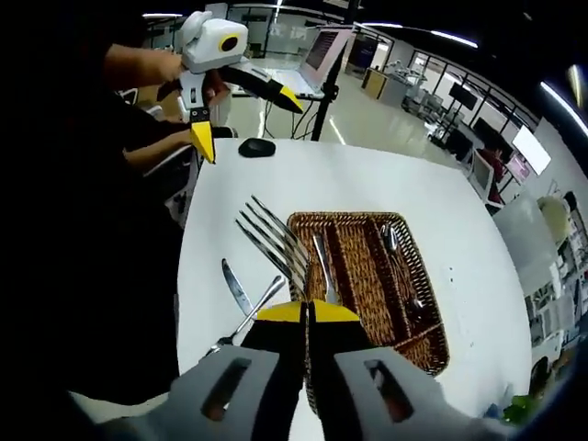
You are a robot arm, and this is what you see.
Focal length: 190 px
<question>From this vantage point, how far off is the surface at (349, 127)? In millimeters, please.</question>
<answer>2769 mm.</answer>
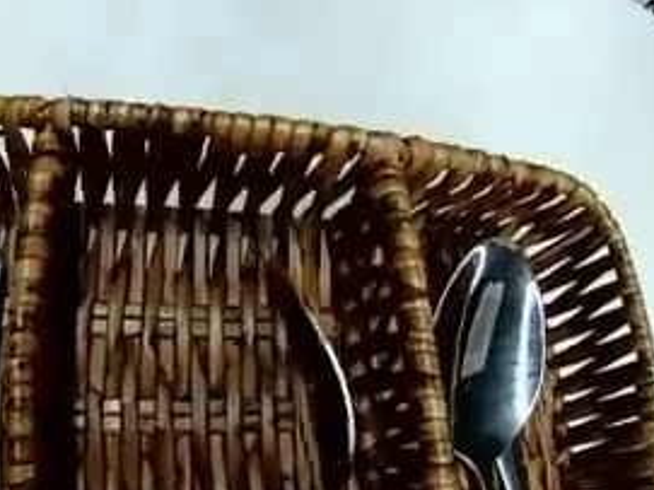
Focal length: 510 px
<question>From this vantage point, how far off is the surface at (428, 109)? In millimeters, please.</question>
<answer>224 mm.</answer>
